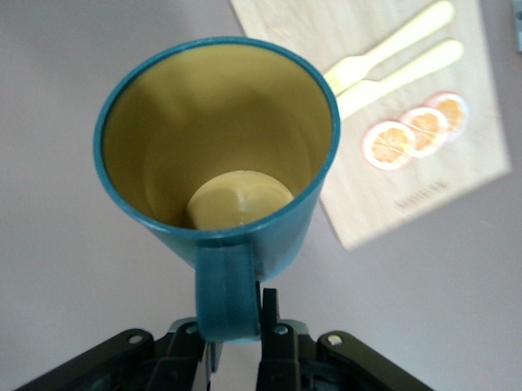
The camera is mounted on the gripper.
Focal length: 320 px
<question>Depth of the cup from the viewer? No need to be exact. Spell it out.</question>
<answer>sixteen centimetres</answer>
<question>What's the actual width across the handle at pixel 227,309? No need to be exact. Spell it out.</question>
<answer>two centimetres</answer>
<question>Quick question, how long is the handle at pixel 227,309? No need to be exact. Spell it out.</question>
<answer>three centimetres</answer>
